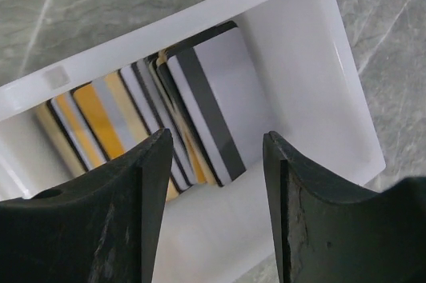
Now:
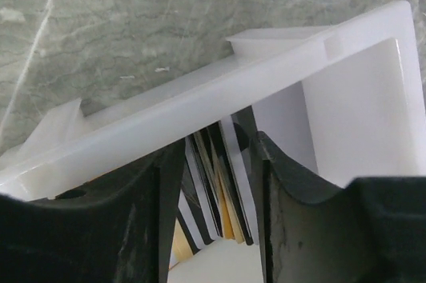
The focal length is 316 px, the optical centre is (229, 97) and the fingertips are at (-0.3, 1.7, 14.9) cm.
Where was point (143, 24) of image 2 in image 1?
out of view
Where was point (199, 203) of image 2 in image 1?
[177, 155]
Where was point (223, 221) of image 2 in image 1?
[195, 168]
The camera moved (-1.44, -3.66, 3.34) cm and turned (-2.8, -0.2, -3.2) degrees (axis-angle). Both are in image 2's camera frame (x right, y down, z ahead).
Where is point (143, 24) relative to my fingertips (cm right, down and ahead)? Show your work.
In image 1: out of view, so can't triangulate
Depth by eye ≈ 15.1 cm
Right of the camera = (x − centre x) × depth / focal length = (143 − 229) × 15.1 / 316 = -4.1 cm
Down from the camera = (y − centre y) × depth / focal length = (24 − 97) × 15.1 / 316 = -3.5 cm
Offset = (right, down, depth) − fingertips = (-4.1, -3.5, 15.1) − (-0.3, 1.7, 14.9) = (-3.8, -5.2, 0.2) cm
Would the fingertips close on that exact spot? no
